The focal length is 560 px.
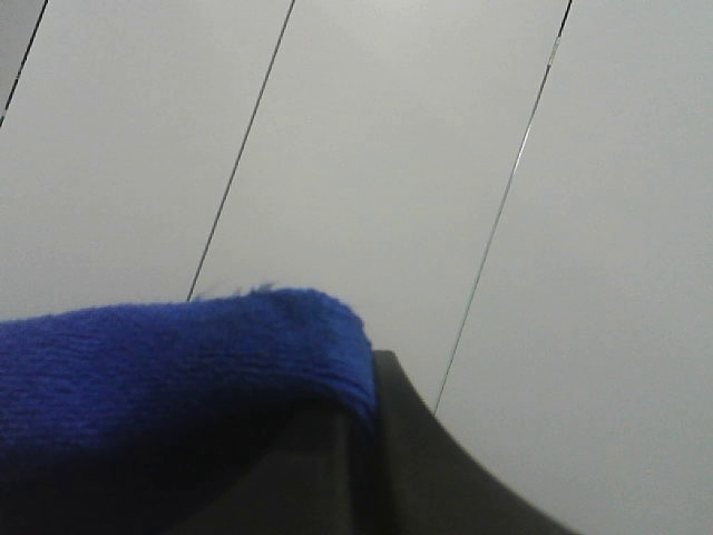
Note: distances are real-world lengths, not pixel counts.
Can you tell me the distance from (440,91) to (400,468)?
0.74 m

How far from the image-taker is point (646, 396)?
2.304 ft

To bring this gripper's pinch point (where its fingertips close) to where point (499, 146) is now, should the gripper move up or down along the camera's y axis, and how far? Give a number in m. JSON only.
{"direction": "up", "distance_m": 0.169}

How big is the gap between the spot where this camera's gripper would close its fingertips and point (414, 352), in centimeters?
62.8

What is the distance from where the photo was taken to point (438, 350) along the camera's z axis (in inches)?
28.82

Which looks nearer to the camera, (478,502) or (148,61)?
(478,502)

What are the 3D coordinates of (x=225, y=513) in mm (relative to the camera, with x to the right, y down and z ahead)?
(-15, 30, 64)

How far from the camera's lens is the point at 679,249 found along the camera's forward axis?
0.72 metres

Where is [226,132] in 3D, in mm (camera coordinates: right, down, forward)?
(-185, -165, 794)

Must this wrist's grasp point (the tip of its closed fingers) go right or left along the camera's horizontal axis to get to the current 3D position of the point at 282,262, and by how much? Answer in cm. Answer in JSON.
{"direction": "left", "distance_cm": 10.3}

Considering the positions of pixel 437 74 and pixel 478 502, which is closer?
pixel 478 502

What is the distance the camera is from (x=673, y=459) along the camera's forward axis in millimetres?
692

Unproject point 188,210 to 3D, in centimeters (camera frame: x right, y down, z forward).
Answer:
(-23.7, -5.4, 78.8)

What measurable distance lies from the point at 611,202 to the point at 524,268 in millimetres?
141

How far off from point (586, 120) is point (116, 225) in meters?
0.66

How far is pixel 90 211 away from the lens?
79.7cm

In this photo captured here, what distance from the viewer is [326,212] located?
76.7 centimetres

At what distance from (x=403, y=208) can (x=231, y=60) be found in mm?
329

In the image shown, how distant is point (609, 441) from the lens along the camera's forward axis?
2.293ft

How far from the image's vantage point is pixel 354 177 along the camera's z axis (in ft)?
2.52

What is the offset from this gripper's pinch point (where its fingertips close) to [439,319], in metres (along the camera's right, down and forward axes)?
(0.109, 0.062, 0.616)

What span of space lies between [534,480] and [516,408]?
89 millimetres

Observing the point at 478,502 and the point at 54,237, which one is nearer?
the point at 478,502

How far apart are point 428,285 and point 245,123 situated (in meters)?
0.34

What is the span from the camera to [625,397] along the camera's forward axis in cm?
70.4
